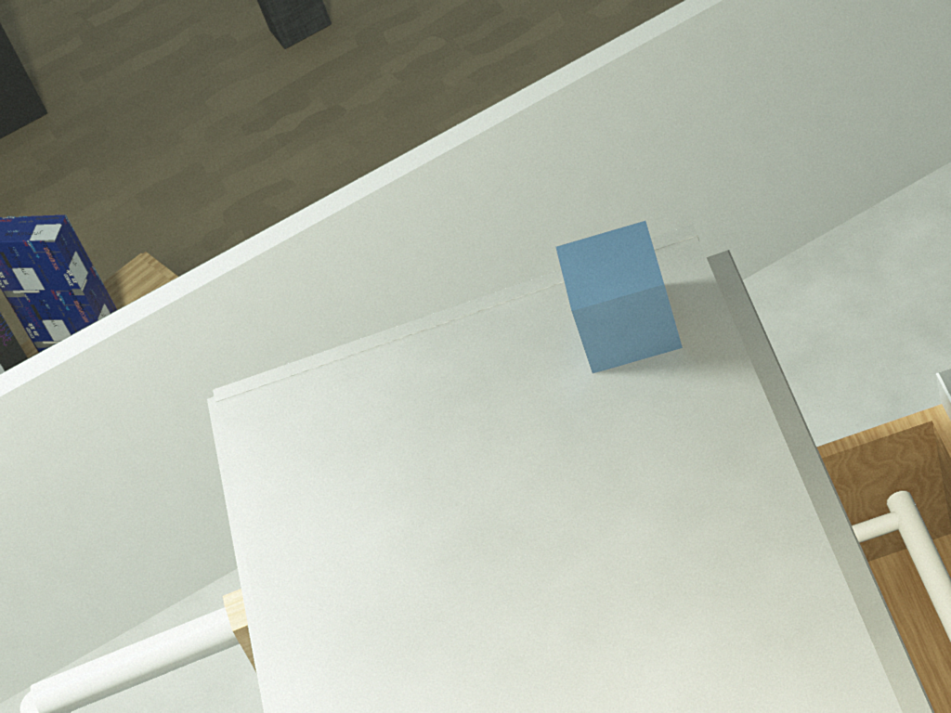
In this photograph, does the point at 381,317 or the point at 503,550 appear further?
the point at 381,317

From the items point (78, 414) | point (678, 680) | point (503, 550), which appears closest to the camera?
point (678, 680)

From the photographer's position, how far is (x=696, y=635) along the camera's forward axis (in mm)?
872

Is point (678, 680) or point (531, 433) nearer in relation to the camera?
point (678, 680)

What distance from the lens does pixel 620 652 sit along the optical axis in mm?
876

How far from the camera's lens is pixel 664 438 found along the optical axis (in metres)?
0.942

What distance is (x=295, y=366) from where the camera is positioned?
3.365 feet

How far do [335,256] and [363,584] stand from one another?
76.0 cm

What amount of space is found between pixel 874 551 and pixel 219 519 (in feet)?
2.374

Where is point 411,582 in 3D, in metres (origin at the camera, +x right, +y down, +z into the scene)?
(-0.026, 0.092, 0.926)

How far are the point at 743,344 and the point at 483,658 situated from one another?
18.2 cm

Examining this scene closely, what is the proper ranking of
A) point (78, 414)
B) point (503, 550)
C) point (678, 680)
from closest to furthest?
point (678, 680)
point (503, 550)
point (78, 414)

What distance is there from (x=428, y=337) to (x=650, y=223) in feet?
2.634

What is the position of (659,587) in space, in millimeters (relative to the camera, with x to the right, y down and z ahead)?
(72, 91, 892)

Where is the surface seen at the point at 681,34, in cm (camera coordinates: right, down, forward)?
(15.3, -24.0, 169.4)

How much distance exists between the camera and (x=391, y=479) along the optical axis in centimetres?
96.6

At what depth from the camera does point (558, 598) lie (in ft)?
2.957

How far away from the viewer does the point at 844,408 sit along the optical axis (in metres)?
1.767

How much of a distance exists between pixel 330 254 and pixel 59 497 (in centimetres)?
27.1

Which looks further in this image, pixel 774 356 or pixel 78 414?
pixel 78 414

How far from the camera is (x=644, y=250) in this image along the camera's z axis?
0.961 meters

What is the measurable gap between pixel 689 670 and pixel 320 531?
0.180 m

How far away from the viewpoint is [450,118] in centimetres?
354.0
